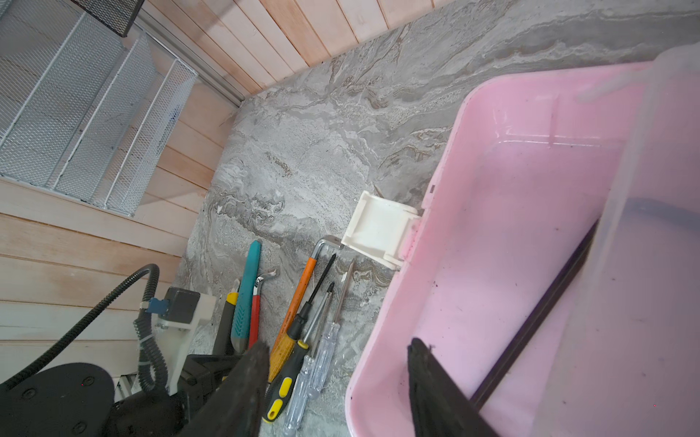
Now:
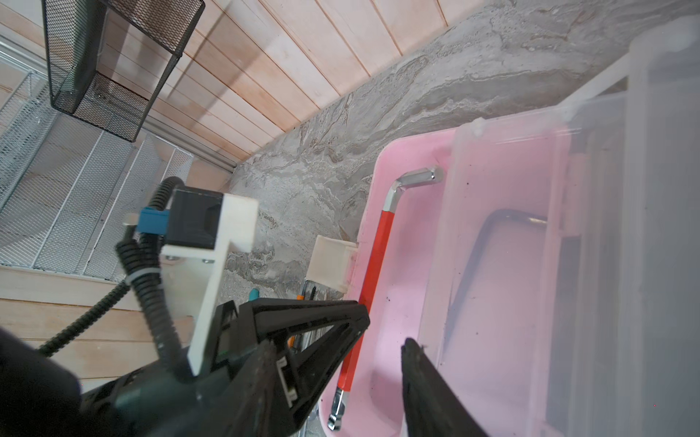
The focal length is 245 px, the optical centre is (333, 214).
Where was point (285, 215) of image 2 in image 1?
[302, 163]
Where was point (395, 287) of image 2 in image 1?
[448, 271]
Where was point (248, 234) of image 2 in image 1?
moved
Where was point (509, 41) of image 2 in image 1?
out of view
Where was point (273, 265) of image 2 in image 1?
[282, 219]
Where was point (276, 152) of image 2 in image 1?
[297, 87]
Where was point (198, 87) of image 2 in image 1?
out of view
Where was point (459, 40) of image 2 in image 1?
out of view
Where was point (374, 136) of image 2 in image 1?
[435, 82]
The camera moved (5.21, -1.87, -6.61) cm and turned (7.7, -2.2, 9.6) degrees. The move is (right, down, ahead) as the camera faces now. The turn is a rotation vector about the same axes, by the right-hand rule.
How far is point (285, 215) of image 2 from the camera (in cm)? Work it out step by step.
Match in image 1: (302, 163)
Lens distortion: small
Corrected for the turn = (302, 163) rotated by (-7.7, 2.2, -9.6) degrees = (307, 202)
Parallax in x = 307 - 285 = 22 px
Pixels from centre = 307 - 333 = -26 px
Depth = (focal length * move right - pixels from centre * move ahead) / parallax = (245 * 5.21 - (-26) * (-6.61)) / 22 = (1276.45 - 171.86) / 22 = 1104.59 / 22 = 50.2 cm
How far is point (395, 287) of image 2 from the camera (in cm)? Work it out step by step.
Match in image 1: (448, 271)
Lens distortion: small
Corrected for the turn = (448, 271) rotated by (-7.7, 2.2, -9.6) degrees = (475, 286)
Parallax in x = 475 - 395 = 80 px
Pixels from centre = 475 - 333 = 142 px
Depth = (focal length * move right - pixels from centre * move ahead) / parallax = (245 * 5.21 - 142 * (-6.61)) / 80 = (1276.45 - (-938.62)) / 80 = 2215.07 / 80 = 27.7 cm
